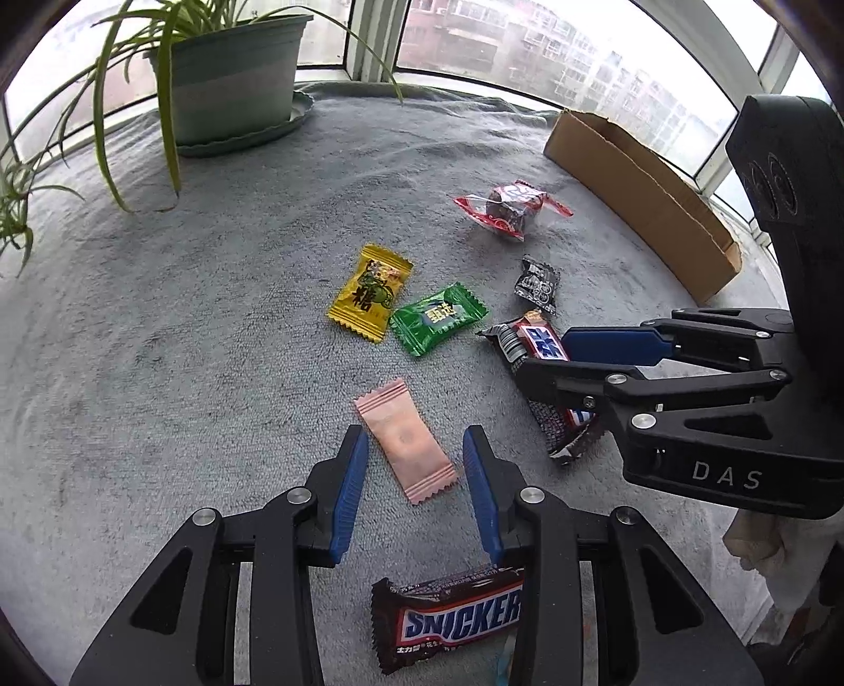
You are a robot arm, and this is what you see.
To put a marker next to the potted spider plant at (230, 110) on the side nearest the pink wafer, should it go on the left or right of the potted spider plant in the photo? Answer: right
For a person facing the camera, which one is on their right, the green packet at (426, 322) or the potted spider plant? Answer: the potted spider plant
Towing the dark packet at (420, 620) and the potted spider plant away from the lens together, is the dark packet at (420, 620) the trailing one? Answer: yes
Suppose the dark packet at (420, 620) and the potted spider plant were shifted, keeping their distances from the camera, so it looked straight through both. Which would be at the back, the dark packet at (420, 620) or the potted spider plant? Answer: the potted spider plant
